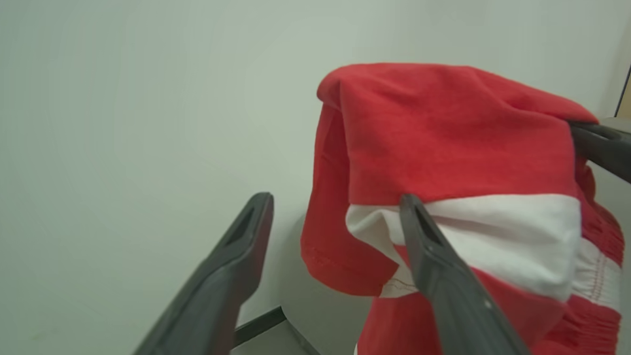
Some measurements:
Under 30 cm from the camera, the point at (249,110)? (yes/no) no
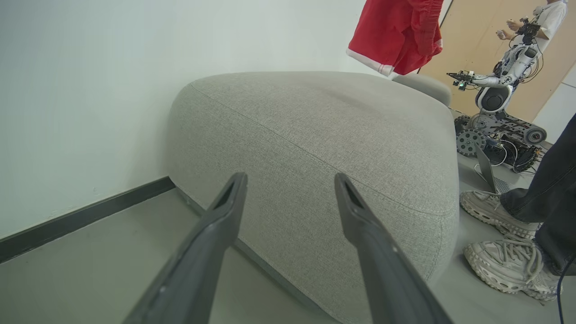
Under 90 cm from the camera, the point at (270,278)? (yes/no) yes
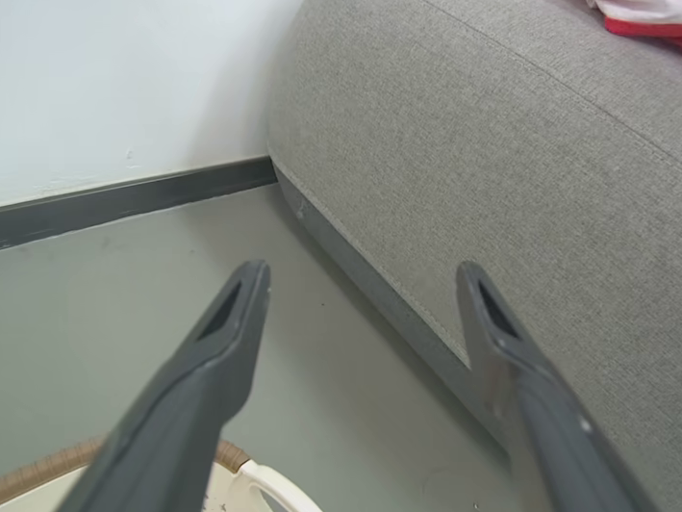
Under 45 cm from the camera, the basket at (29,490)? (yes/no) yes
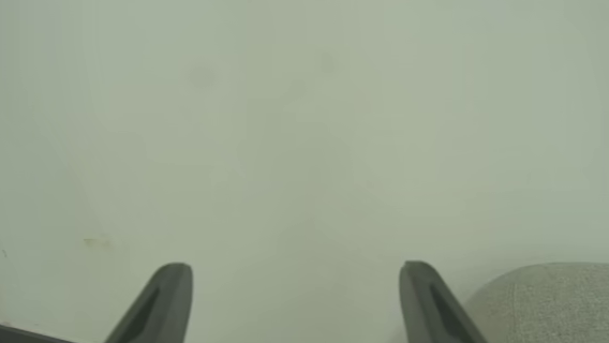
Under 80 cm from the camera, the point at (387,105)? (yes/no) yes
